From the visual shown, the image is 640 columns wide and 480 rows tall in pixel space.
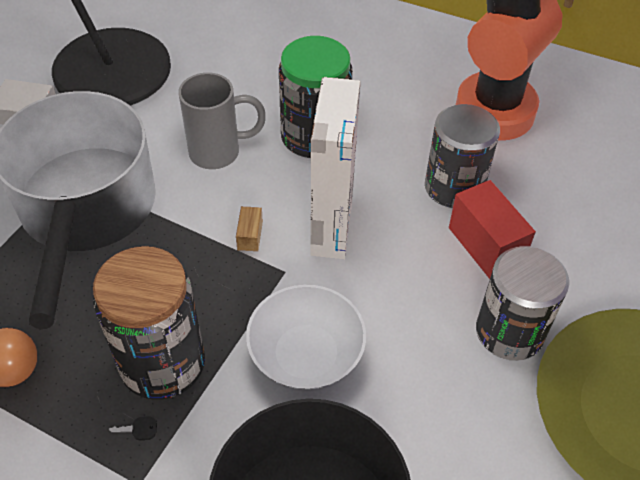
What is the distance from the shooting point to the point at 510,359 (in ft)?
2.747

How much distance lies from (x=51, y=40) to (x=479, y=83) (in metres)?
0.616

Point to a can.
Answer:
(521, 302)

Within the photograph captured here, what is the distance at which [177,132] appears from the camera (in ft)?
3.428

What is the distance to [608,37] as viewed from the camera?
2.498 meters

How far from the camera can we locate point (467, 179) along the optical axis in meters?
0.924

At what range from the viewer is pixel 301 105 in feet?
3.097

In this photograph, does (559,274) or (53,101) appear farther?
(53,101)

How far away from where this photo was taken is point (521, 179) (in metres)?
1.002

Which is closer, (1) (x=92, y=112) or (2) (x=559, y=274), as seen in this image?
(2) (x=559, y=274)

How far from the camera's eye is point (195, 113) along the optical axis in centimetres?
93.2

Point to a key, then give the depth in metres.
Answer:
[139,428], 0.786 metres

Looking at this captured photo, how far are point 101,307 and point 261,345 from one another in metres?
0.192

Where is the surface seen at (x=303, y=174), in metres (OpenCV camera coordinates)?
(-0.021, -0.082, 1.002)

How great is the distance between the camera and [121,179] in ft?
2.850

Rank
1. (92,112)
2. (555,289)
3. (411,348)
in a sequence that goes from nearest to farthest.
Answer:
(555,289) → (411,348) → (92,112)

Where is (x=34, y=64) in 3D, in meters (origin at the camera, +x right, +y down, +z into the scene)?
(-0.403, -0.248, 1.123)

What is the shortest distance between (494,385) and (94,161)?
557 millimetres

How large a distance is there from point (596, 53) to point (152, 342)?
210.9cm
